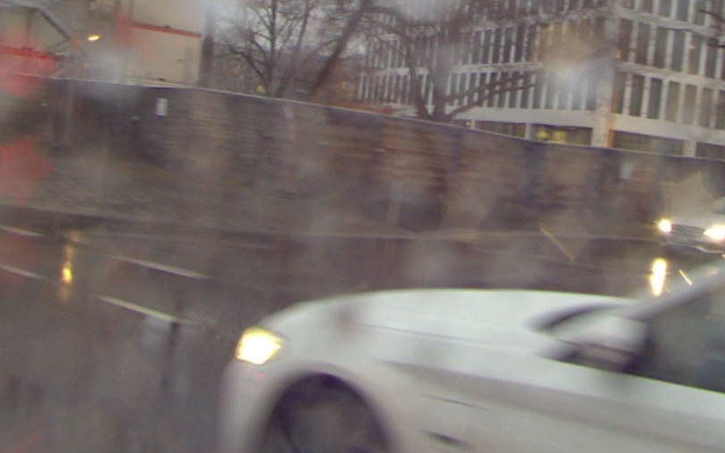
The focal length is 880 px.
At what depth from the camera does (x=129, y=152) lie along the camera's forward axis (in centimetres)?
2396

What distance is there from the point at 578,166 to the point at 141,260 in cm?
1698

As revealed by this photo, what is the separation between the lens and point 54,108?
93.5 feet

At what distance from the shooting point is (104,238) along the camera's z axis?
11844 millimetres

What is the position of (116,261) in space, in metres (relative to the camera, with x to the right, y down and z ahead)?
(-2.61, 0.35, 9.83)

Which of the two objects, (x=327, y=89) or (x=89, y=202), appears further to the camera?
(x=327, y=89)

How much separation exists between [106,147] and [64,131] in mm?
3367

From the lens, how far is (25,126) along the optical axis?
92.5 ft

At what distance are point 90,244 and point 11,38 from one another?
26.3 metres

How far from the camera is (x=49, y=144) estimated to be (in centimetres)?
2823

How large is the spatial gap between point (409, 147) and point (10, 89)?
13.4 m

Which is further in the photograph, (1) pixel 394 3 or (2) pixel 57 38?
(2) pixel 57 38

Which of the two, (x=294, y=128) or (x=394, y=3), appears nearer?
(x=294, y=128)

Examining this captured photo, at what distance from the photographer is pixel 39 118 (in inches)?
1117

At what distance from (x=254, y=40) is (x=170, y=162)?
41.0 metres

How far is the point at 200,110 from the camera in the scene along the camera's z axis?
72.6ft

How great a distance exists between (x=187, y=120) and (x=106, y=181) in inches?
130

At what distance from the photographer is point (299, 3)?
75.7ft

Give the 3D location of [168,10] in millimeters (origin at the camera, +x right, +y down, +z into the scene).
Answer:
(-10608, -11498, 49059)

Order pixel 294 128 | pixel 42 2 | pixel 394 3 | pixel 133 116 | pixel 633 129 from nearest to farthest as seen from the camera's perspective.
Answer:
1. pixel 294 128
2. pixel 394 3
3. pixel 133 116
4. pixel 42 2
5. pixel 633 129

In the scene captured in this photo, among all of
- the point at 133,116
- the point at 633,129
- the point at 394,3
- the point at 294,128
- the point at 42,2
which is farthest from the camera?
the point at 633,129

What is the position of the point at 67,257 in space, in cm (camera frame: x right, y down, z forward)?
(-305, 29, 958)

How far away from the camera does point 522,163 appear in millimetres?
23698
